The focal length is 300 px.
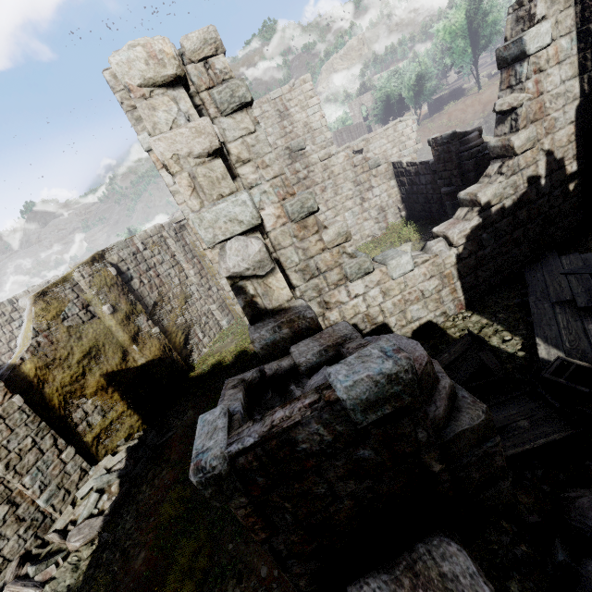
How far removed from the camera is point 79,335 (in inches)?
392

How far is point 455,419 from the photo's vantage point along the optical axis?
2.17 m

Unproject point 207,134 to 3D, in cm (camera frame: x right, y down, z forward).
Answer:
(-108, -197, 361)

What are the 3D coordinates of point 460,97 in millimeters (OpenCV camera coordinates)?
(28670, -34647, 51688)

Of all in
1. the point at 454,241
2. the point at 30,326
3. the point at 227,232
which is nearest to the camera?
the point at 227,232

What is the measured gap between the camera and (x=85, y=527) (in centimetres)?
768

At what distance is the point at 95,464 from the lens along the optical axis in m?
9.49

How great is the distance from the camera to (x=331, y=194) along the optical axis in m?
15.8

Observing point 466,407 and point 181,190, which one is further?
point 181,190

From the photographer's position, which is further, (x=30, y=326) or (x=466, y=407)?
(x=30, y=326)

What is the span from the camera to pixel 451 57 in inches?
1687

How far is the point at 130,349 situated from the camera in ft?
37.2

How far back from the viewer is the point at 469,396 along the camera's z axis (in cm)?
229

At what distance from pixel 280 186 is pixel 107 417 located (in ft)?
31.9

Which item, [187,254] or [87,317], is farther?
[187,254]

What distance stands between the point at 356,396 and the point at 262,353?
1.71 meters

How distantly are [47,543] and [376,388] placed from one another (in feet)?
38.0

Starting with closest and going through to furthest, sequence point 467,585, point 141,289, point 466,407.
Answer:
1. point 467,585
2. point 466,407
3. point 141,289

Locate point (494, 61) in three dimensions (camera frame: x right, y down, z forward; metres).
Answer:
(50.15, -59.27, 74.81)

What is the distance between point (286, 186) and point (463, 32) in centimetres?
5544

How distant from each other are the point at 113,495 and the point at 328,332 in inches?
386

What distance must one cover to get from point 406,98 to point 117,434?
59312mm

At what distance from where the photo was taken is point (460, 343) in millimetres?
6672
